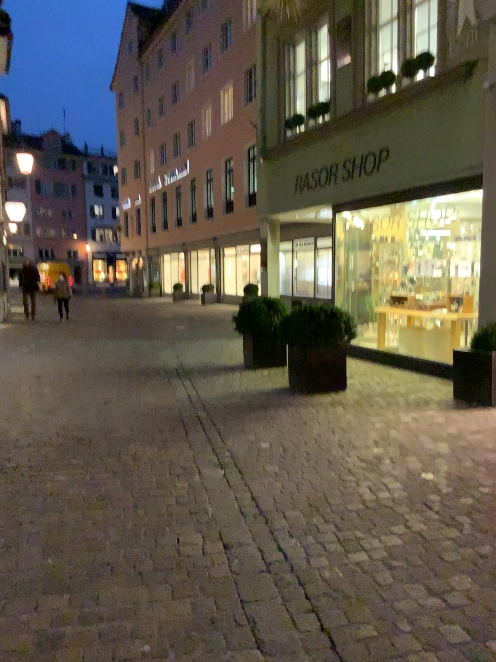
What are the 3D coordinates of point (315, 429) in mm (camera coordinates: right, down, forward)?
(565, 873, 4531)

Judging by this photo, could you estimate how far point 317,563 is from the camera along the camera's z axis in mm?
2455

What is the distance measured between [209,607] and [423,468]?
197 cm

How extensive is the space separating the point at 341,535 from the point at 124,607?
112 centimetres

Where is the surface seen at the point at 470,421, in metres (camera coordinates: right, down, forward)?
(1.90, 0.83, 4.66)

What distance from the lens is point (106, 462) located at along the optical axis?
12.2 feet

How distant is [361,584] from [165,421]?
276 cm

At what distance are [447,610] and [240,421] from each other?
282cm

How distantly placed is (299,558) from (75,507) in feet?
4.21

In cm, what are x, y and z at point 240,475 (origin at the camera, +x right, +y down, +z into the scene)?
(-4, 98, 353)

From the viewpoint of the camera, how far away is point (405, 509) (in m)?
2.99

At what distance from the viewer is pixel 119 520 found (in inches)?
112

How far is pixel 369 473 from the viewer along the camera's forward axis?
3.53 metres

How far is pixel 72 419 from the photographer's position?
15.7 feet

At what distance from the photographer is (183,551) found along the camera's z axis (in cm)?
255

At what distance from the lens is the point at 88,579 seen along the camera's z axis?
230 centimetres

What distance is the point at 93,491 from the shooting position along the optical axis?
126 inches
